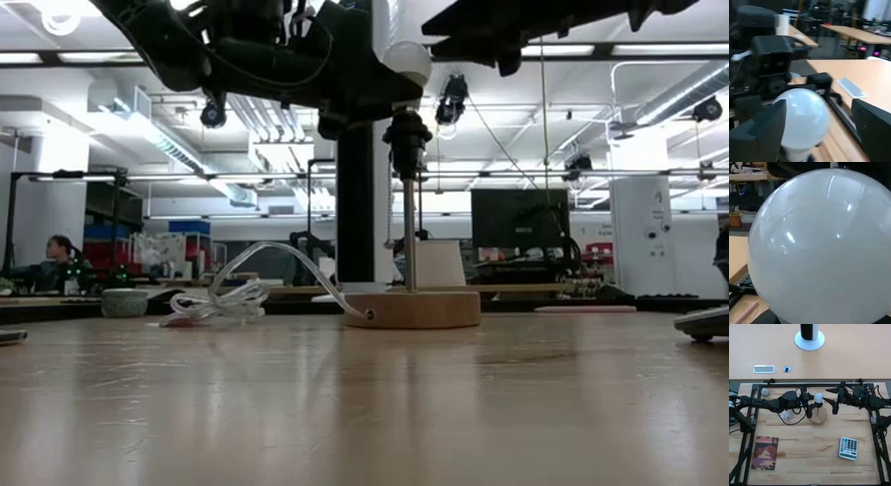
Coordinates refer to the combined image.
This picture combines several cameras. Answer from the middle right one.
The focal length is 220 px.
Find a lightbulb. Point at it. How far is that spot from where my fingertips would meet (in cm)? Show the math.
Where the fingertips would meet: pixel (822, 314), depth ≈ 11.0 cm
Lightbulb: pixel (830, 253), depth ≈ 6.3 cm
Forward = object depth − fingertip depth = 6.3 − 11.0 = -4.7 cm
Right of the fingertips ≈ -0.2 cm
Down from the fingertips ≈ -2.5 cm
Straight-line distance = √(forward² + right² + down²) = √((-4.7)² + (-0.2)² + (-2.5)²) = 5.3 cm
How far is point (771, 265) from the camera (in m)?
0.068
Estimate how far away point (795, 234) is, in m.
0.064
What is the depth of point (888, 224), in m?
0.067
